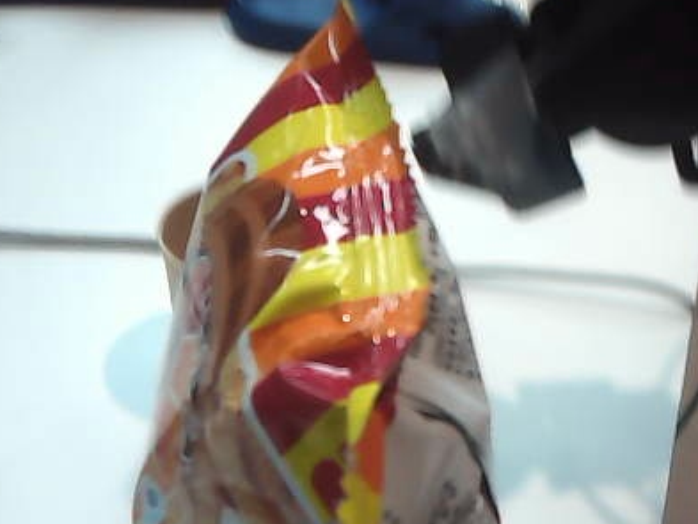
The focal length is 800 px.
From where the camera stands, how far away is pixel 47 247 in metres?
0.504

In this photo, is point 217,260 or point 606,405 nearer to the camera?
point 217,260

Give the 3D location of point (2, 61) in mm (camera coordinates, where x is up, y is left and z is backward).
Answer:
(151, 257, -639)

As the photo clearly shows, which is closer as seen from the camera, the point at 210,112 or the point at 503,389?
the point at 503,389

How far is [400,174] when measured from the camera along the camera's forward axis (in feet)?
0.460

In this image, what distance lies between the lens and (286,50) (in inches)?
28.02

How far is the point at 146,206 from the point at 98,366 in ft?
0.435

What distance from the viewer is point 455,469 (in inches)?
4.67

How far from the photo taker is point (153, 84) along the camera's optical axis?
647 mm

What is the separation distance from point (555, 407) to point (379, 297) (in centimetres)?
37.0

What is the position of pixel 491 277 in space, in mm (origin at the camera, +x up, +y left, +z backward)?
(-11, -96, -540)

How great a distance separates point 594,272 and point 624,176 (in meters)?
0.138

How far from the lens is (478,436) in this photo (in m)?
0.124

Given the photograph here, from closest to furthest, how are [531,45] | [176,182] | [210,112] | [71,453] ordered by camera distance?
[531,45] < [71,453] < [176,182] < [210,112]

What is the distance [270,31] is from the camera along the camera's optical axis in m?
0.704

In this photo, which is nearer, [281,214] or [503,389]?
[281,214]

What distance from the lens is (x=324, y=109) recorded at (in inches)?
5.79

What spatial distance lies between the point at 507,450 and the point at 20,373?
25.7cm

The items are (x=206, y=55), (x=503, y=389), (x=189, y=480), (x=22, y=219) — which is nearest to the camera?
(x=189, y=480)

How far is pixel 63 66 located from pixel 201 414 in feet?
1.892

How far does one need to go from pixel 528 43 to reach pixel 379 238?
136 millimetres

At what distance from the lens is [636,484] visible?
1.427 feet

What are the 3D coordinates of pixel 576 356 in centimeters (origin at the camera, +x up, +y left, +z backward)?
(-6.0, -14.3, -49.8)
